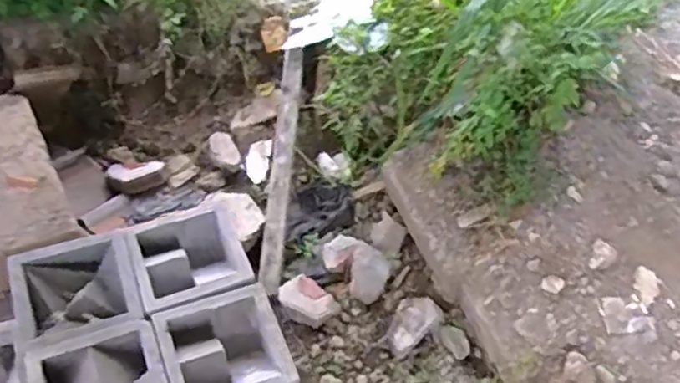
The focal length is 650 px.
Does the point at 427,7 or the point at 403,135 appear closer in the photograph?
the point at 403,135

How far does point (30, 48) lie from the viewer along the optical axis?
81.57 inches

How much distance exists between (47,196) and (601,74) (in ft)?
5.40

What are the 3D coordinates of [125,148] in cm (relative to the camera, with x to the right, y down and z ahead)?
(-70.4, -14.1, 212.5)

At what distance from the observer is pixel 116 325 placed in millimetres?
1090

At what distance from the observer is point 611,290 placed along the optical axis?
1.52m

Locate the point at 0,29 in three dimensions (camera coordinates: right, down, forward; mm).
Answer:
(-1056, -503, 2013)

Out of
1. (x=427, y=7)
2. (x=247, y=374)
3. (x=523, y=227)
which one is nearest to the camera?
(x=247, y=374)

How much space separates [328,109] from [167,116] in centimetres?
64.8

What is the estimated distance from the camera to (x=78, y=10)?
198.8cm

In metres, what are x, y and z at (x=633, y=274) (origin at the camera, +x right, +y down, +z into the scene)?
(0.705, 0.200, 1.554)

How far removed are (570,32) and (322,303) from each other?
3.421ft

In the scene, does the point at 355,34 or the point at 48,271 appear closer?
the point at 48,271

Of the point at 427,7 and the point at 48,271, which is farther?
the point at 427,7

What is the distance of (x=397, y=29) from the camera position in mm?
1982

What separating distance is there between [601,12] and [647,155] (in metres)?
0.44

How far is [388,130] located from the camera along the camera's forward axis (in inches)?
78.13

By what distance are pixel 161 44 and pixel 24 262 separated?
1178 mm

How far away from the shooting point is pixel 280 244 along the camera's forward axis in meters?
1.85

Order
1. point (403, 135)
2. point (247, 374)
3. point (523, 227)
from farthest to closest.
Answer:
1. point (403, 135)
2. point (523, 227)
3. point (247, 374)

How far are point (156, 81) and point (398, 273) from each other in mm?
1063

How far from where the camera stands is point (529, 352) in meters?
1.48

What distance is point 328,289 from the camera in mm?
1848
